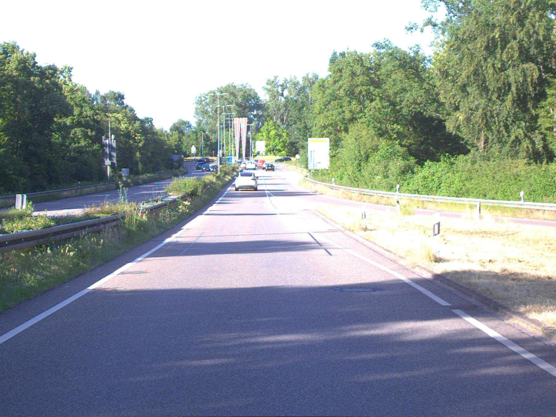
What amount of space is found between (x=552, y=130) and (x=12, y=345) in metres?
65.4

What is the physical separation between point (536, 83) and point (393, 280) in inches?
2184

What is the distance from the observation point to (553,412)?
834 cm

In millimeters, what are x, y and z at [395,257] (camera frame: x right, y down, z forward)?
(2567, 1069, 25982)

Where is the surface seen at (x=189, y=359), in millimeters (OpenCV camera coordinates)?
(-792, 1342, 10638)

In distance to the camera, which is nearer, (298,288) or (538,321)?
(538,321)

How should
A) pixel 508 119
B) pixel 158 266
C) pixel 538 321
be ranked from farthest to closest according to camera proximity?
pixel 508 119 > pixel 158 266 > pixel 538 321

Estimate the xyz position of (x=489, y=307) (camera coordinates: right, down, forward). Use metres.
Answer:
(2.77, 1.28, 15.63)

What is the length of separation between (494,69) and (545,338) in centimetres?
6299

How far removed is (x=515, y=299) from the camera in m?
15.5

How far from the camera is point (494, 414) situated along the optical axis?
27.1 ft

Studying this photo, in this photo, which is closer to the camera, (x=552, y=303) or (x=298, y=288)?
(x=552, y=303)

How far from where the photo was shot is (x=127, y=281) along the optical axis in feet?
62.9

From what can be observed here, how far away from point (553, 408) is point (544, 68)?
2587 inches

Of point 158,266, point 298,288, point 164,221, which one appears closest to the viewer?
point 298,288

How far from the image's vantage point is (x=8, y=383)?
9.35 meters

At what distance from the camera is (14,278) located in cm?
1735

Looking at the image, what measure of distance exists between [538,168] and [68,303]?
51.1 m

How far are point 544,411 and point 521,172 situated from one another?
2254 inches

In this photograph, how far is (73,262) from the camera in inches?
813

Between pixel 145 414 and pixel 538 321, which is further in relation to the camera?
pixel 538 321

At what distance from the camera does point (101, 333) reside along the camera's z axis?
40.8ft

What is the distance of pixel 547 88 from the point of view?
76338 millimetres
